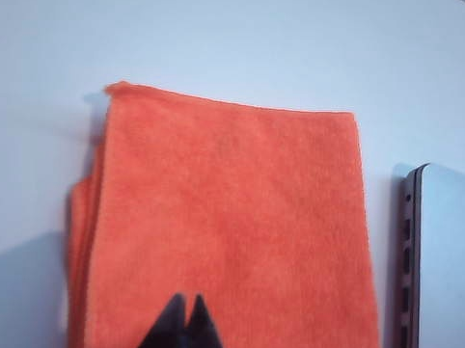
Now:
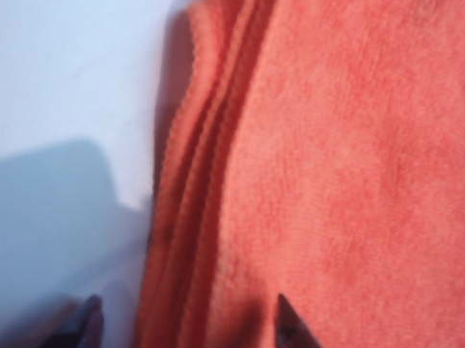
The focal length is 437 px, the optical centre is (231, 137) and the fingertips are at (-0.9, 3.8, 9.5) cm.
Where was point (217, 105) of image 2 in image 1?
[88, 232]
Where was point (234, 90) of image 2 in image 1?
[93, 222]
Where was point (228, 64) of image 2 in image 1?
[89, 210]
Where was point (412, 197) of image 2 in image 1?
[249, 261]
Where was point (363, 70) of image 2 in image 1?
[190, 191]
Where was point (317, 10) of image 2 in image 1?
[138, 168]
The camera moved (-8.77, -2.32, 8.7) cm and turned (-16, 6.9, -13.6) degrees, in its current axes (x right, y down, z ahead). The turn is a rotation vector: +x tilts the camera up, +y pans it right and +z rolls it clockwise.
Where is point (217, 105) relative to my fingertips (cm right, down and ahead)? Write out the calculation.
In image 1: (88, 232)
Lens distortion: small
Without the rotation = (88, 232) rotated by (16, -6.9, 13.6) degrees = (24, 67)
Parallax in x = 24 − 217 = -193 px
Pixels from centre = 24 − 231 = -207 px
Depth = (focal length × move right − pixels from centre × move ahead) ÷ parallax = (437 × (-8.77) − (-207) × 8.7) ÷ (-193) = (-3832.49 − (-1800.9)) ÷ (-193) = -2031.59 ÷ (-193) = 10.5 cm
Right of the camera = (x − centre x) × depth ÷ focal length = (217 − 231) × 10.5 ÷ 437 = -0.3 cm
Down from the camera = (y − centre y) × depth ÷ focal length = (105 − 137) × 10.5 ÷ 437 = -0.8 cm
From the fingertips = (right, down, depth) − fingertips = (-0.3, -0.8, 10.5) − (-0.9, 3.8, 9.5) = (0.6, -4.6, 1.0) cm
Is that point where the fingertips would close? no
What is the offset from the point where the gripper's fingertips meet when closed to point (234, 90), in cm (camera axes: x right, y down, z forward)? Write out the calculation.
In image 1: (93, 222)
Lens distortion: small
Without the rotation = (93, 222) rotated by (16, -6.9, 13.6) degrees = (31, 58)
Parallax in x = 31 − 234 = -203 px
Pixels from centre = 31 − 231 = -200 px
Depth = (focal length × move right − pixels from centre × move ahead) ÷ parallax = (437 × (-8.77) − (-200) × 8.7) ÷ (-203) = (-3832.49 − (-1740)) ÷ (-203) = -2092.49 ÷ (-203) = 10.3 cm
Right of the camera = (x − centre x) × depth ÷ focal length = (234 − 231) × 10.3 ÷ 437 = 0.1 cm
Down from the camera = (y − centre y) × depth ÷ focal length = (90 − 137) × 10.3 ÷ 437 = -1.1 cm
From the fingertips = (right, down, depth) − fingertips = (0.1, -1.1, 10.3) − (-0.9, 3.8, 9.5) = (1.0, -4.9, 0.8) cm
Is that point where the fingertips would close? no
